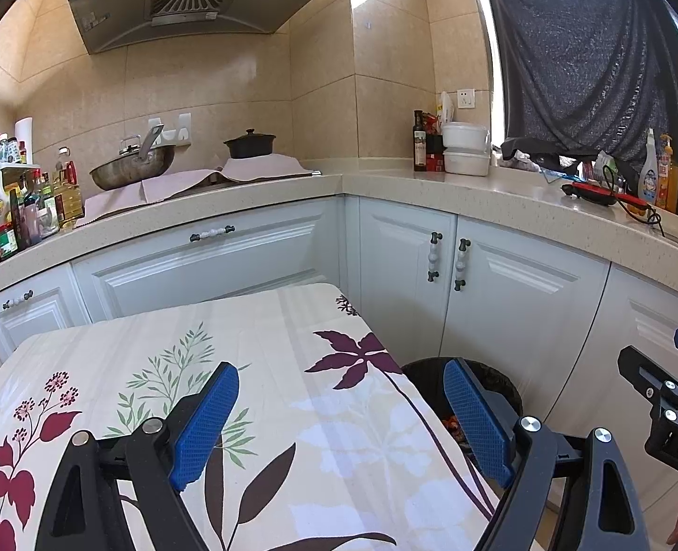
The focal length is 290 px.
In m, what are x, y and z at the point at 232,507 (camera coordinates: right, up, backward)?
(-0.087, -0.186, -0.165)

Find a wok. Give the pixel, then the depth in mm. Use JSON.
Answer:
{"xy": [131, 169], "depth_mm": 654}

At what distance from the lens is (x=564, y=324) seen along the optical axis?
423 millimetres

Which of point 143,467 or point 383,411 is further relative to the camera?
point 383,411

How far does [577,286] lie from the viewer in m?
0.388

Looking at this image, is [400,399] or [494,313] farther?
[494,313]

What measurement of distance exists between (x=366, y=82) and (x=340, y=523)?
3.730ft

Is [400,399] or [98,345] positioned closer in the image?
[400,399]

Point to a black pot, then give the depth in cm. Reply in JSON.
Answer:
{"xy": [249, 143], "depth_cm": 91.4}

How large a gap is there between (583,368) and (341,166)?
1.002m

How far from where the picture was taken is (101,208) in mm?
593

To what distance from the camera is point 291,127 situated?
4.150 feet

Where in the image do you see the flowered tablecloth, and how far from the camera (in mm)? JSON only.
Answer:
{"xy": [289, 330], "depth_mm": 412}

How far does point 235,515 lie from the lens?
0.520ft

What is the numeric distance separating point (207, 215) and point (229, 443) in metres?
0.574

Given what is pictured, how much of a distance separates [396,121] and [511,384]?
0.976m

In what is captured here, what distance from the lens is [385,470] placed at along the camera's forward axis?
202mm

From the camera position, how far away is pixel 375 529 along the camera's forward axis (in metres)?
0.151

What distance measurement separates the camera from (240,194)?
0.688m

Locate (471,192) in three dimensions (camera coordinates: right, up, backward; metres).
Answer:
(0.258, 0.166, -0.509)
